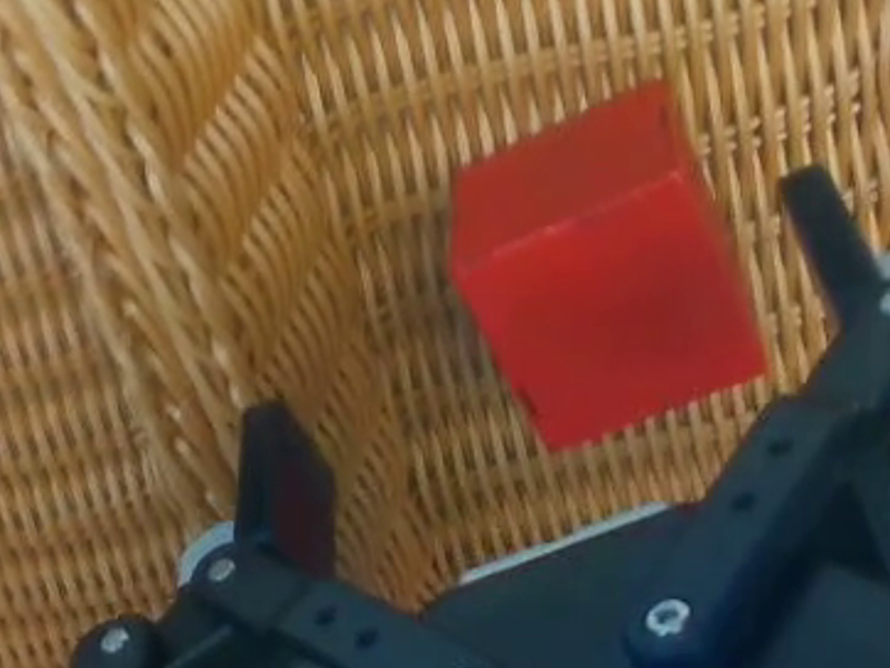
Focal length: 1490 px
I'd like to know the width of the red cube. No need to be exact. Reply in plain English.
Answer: I'd say 5cm.
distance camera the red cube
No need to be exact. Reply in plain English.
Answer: That's 30cm.
